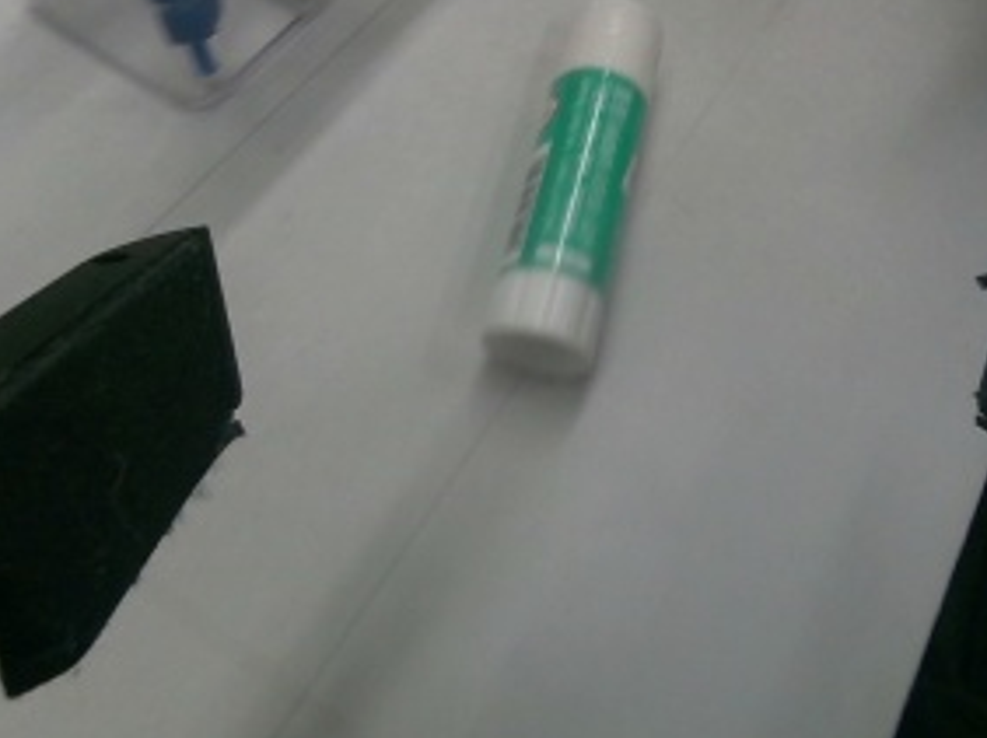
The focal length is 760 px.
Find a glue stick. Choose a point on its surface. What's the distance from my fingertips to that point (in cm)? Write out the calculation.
Where the fingertips would meet: pixel (590, 296), depth ≈ 10.8 cm
Glue stick: pixel (568, 187), depth ≈ 17.2 cm
Ahead = object depth − fingertip depth = 17.2 − 10.8 = 6.4 cm
Right of the fingertips ≈ -0.2 cm
Down from the fingertips ≈ -2.8 cm
Distance = √(ahead² + right² + down²) = √(6.4² + (-0.2)² + (-2.8)²) = 7.0 cm
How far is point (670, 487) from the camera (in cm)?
17.3
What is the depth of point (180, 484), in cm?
7.7
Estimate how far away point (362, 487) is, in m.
0.16
